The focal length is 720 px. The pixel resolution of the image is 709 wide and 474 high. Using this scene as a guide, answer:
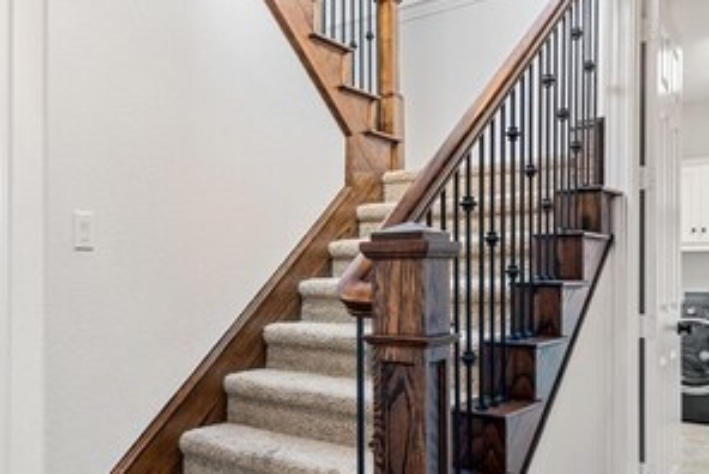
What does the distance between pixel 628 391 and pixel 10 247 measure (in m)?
2.45

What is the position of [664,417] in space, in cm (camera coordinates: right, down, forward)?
(129, 79, 338)

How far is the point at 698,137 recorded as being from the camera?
21.9ft

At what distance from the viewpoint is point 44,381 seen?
2002mm

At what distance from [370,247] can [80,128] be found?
3.65 ft

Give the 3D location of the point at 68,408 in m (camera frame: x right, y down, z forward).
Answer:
(-0.88, 0.53, 2.07)

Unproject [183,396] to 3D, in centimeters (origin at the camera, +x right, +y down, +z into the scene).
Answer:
(-62, 57, 248)

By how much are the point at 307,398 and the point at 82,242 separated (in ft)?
3.05

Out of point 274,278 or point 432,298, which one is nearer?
point 432,298

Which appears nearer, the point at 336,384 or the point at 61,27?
the point at 61,27

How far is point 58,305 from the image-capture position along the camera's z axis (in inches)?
80.6

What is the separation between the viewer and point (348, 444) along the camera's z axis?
7.82 ft

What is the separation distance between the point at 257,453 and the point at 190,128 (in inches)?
46.4

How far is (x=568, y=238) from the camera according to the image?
2795 mm

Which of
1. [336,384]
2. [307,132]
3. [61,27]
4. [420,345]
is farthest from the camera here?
[307,132]

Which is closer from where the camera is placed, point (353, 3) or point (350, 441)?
point (350, 441)

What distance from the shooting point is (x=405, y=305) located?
1.54 meters

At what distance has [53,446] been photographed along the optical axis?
2021 mm

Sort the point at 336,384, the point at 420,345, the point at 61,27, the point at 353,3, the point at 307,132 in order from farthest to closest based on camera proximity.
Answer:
the point at 353,3 > the point at 307,132 > the point at 336,384 > the point at 61,27 > the point at 420,345

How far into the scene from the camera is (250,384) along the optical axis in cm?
260

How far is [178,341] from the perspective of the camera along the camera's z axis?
98.3 inches

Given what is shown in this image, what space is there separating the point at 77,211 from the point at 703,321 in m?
5.12

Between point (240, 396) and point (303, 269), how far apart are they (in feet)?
2.30
